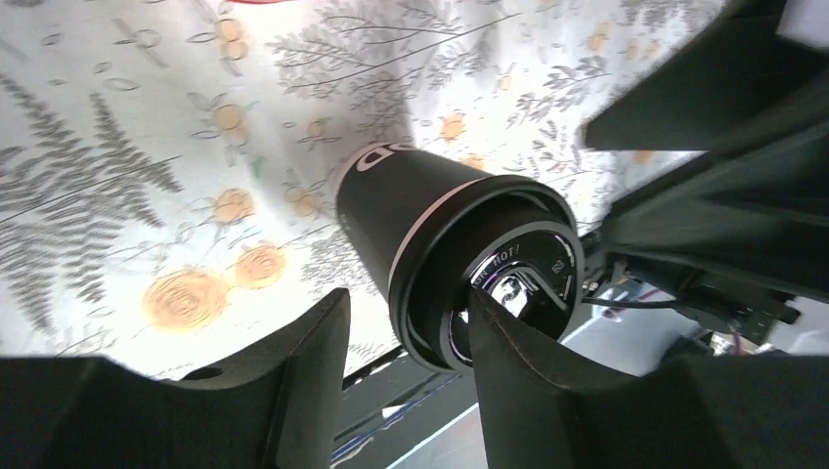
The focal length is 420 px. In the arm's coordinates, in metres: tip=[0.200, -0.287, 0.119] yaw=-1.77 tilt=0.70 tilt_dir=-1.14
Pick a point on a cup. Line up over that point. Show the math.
Cup: pixel (440, 235)
Going straight down, the gripper lands at: (410, 291)
Offset right in the image ≈ 0.010 m
Offset up in the image ≈ 0.021 m
Image right, in the arm's axes = (cos(yaw), sin(yaw)) = (cos(-1.77), sin(-1.77)) = (-0.198, -0.980)
Image up, in the arm's axes = (-sin(yaw), cos(yaw)) = (0.980, -0.198)
Move = offset right × image right + offset up × image up = 0.010 × (-0.198, -0.980) + 0.021 × (0.980, -0.198) = (0.019, -0.014) m
Goal = tip + move = (0.200, -0.287) + (0.019, -0.014) = (0.219, -0.301) m
Distance to move = √(0.019² + (-0.014)²) = 0.024 m
Lined up before the move (within 0.02 m)? 0.024 ≥ 0.02, so no
